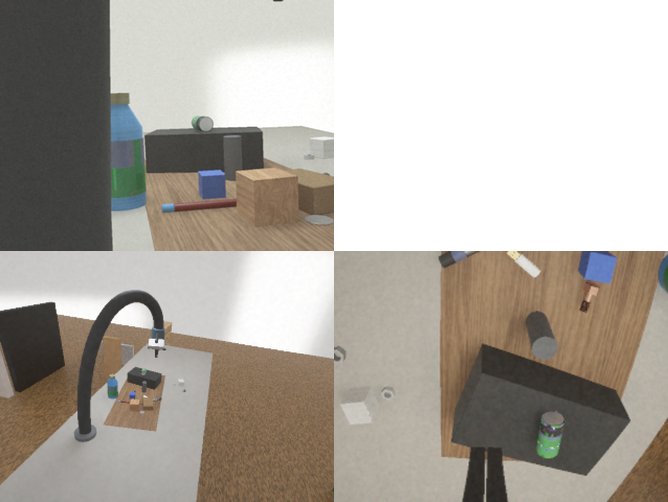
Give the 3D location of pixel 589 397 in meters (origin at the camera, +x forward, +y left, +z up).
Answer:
(0.390, -0.106, -0.025)

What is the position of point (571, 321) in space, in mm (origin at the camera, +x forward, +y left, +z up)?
(382, -82, 64)

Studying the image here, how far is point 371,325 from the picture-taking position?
1.230 feet

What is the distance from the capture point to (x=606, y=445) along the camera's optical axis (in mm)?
405

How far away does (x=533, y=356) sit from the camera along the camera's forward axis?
0.406 meters

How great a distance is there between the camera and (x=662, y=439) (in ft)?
6.005

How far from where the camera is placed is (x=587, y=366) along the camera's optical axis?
0.417 m

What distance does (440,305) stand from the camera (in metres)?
0.365

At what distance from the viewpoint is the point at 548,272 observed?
349 millimetres

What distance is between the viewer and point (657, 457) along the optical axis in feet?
6.305

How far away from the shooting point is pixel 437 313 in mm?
372
